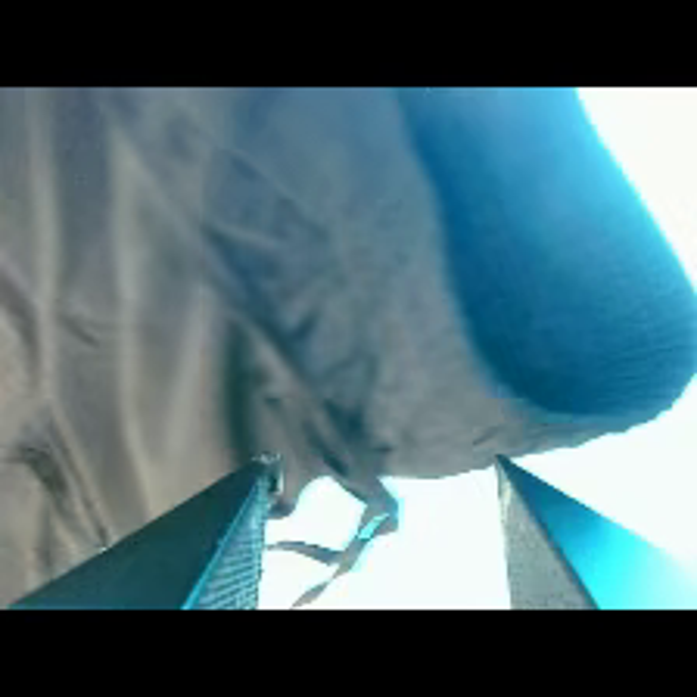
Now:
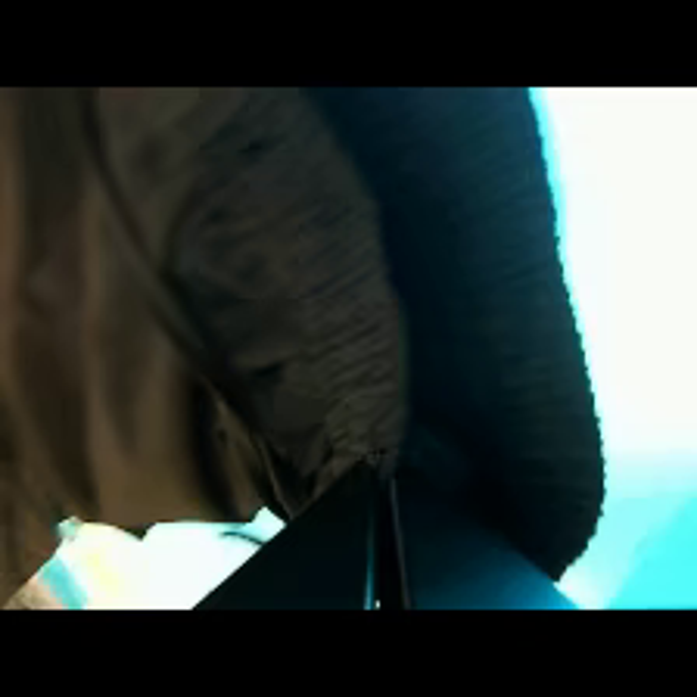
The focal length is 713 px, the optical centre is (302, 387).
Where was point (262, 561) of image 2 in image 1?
on the gripper
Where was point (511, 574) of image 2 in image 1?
on the gripper
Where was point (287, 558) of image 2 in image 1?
on the gripper
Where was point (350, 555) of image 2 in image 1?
on the gripper
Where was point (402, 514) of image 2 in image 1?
on the gripper
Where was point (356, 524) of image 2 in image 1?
on the gripper
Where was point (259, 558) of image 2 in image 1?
on the gripper
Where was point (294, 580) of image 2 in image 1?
on the gripper
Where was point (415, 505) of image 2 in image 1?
on the gripper
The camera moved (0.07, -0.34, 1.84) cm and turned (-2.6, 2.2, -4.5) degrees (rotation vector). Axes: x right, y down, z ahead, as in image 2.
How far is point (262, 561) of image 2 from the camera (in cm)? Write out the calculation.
Match in image 1: it moves with the camera, so can't triangulate
Depth ≈ 11.1 cm
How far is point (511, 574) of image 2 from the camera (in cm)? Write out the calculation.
Match in image 1: it moves with the camera, so can't triangulate
Depth ≈ 10.6 cm
